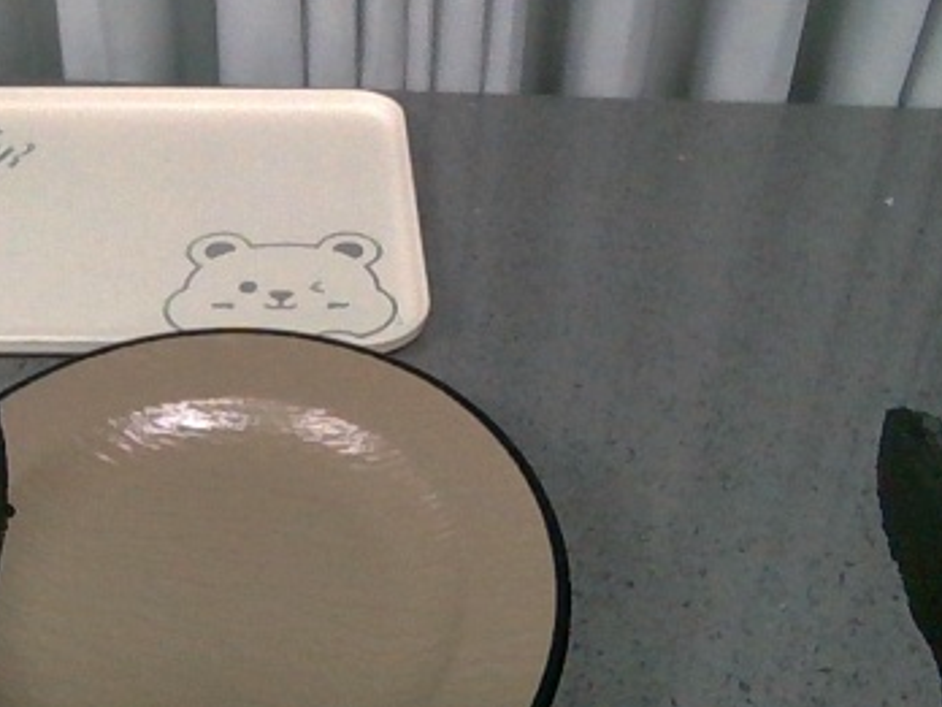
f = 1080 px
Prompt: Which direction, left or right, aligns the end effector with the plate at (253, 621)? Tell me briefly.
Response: Should be left.

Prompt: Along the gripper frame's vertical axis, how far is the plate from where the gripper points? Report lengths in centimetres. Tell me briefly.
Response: Roughly 22.8 cm down.

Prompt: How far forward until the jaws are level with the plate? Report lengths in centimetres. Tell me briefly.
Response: Roughly 16.0 cm.

